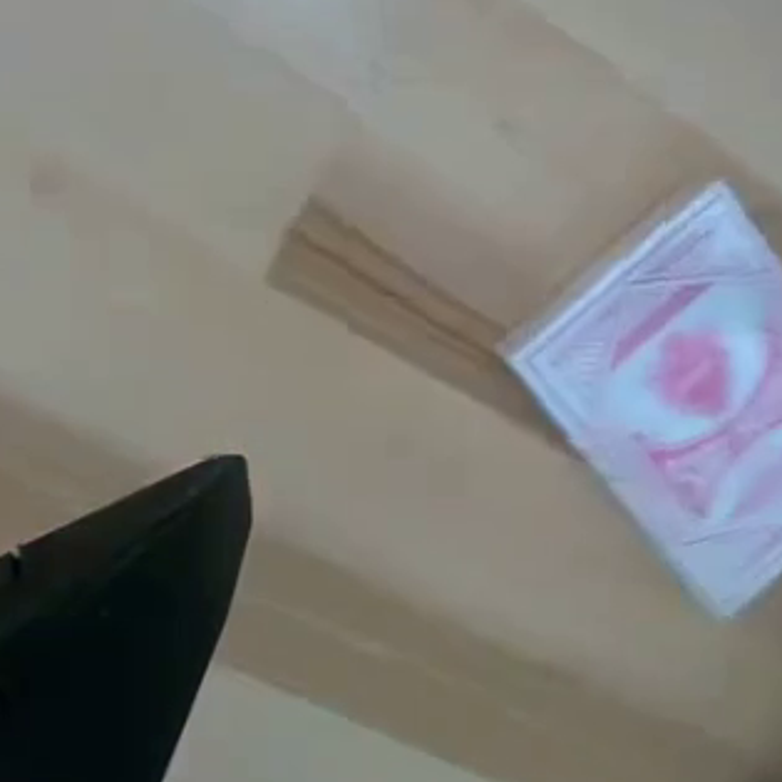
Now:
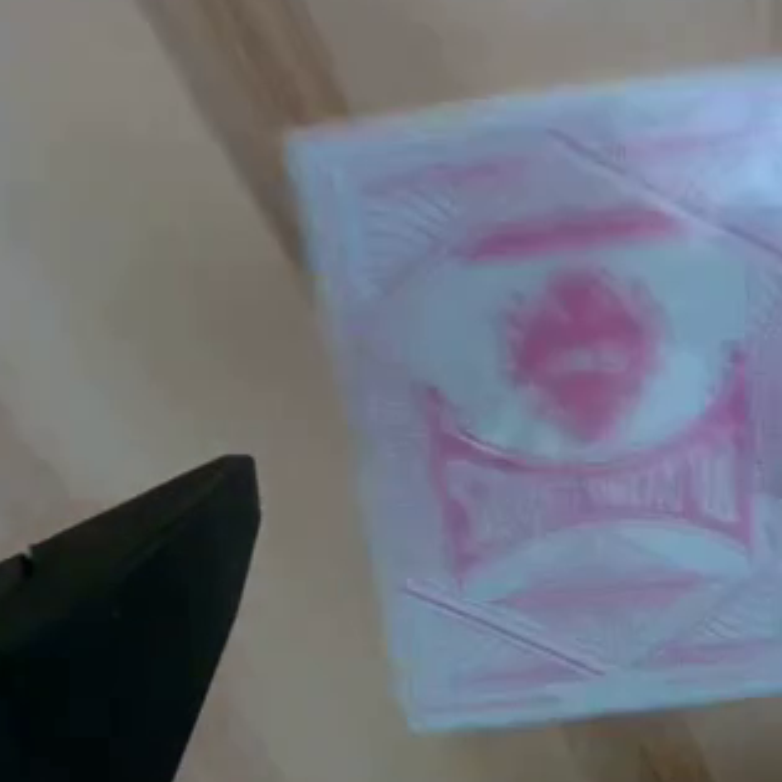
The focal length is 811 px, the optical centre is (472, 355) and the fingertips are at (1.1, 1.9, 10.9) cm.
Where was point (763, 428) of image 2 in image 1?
out of view
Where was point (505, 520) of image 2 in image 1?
[708, 475]
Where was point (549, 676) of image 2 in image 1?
[773, 542]
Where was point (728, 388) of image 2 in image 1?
[771, 347]
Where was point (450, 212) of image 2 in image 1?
[600, 346]
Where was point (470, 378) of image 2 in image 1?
[650, 418]
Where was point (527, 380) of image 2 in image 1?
[676, 401]
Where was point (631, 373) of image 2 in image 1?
[721, 368]
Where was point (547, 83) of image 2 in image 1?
[594, 255]
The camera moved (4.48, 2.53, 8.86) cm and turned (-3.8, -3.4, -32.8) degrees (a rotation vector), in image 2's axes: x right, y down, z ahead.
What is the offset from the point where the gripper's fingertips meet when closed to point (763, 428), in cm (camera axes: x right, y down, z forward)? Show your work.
Match in image 1: out of view, so can't triangulate
Depth by eye ≈ 11.4 cm
Right of the camera = (x - centre x) · depth / focal length = (763 - 472) · 11.4 / 811 = 4.1 cm
Down from the camera = (y - centre y) · depth / focal length = (428 - 355) · 11.4 / 811 = 1.0 cm
Offset = (right, down, depth) - fingertips = (4.1, 1.0, 11.4) - (1.1, 1.9, 10.9) = (3.0, -0.9, 0.5) cm
Would the fingertips close on that exact spot? maybe
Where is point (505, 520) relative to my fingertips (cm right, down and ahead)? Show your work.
Match in image 1: (708, 475)
Lens distortion: small
With the camera's turn undone = (708, 475) rotated by (3.8, 3.4, 32.8) degrees = (666, 547)
Shift in x = 666 - 505 = 161 px
Pixels from centre = 666 - 472 = 194 px
Depth = (focal length · move right - pixels from centre · move ahead) / shift = (811 · 4.48 - 194 · 8.86) / 161 = (3633.28 - 1718.84) / 161 = 1914.44 / 161 = 11.9 cm
Right of the camera = (x - centre x) · depth / focal length = (505 - 472) · 11.9 / 811 = 0.5 cm
Down from the camera = (y - centre y) · depth / focal length = (520 - 355) · 11.9 / 811 = 2.4 cm
Offset = (right, down, depth) - fingertips = (0.5, 2.4, 11.9) - (1.1, 1.9, 10.9) = (-0.6, 0.5, 1.0) cm
Would the fingertips close on that exact spot? maybe
